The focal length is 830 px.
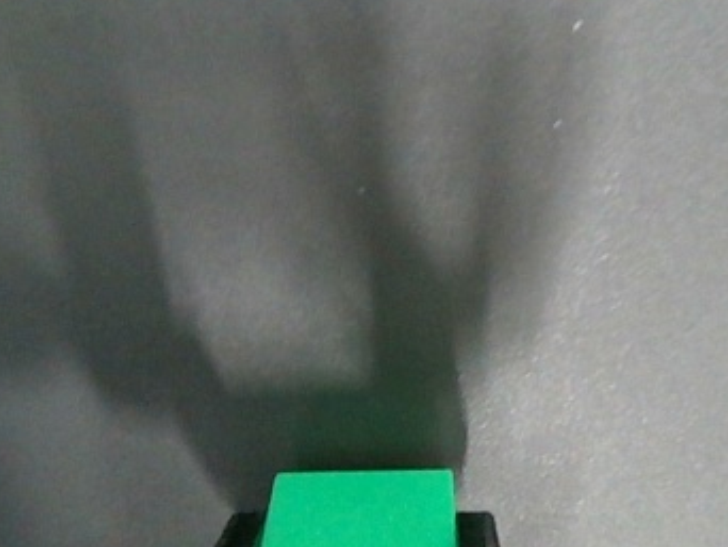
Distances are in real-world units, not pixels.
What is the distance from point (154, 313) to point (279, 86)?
1.91 inches

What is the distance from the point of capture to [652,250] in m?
0.142

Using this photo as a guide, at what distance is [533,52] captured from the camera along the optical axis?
128 millimetres

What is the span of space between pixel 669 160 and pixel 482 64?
0.036 metres

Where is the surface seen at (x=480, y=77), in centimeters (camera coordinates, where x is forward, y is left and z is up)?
(13.0, -1.8, 3.1)

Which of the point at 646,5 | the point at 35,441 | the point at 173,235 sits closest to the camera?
the point at 646,5

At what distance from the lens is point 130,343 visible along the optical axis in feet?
0.507

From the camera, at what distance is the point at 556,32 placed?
12.6cm

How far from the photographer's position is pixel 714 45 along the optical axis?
0.413 ft

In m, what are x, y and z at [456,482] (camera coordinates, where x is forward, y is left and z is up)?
(0.167, -0.019, -0.043)

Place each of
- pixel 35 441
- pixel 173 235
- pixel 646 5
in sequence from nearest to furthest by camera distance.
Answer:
1. pixel 646 5
2. pixel 173 235
3. pixel 35 441

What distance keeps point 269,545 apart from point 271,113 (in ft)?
0.244

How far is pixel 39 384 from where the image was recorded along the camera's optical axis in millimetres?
159

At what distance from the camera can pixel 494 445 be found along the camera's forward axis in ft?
0.534

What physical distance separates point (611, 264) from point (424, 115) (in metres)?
0.043

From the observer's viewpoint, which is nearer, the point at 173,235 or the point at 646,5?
the point at 646,5

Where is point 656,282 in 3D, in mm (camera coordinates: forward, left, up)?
(145, -53, -2)

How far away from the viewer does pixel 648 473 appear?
0.165m

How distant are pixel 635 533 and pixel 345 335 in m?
0.078

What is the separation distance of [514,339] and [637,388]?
0.089 ft

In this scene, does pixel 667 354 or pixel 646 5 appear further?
pixel 667 354

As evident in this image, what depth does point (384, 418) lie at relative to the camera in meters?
0.161

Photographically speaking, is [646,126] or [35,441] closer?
[646,126]
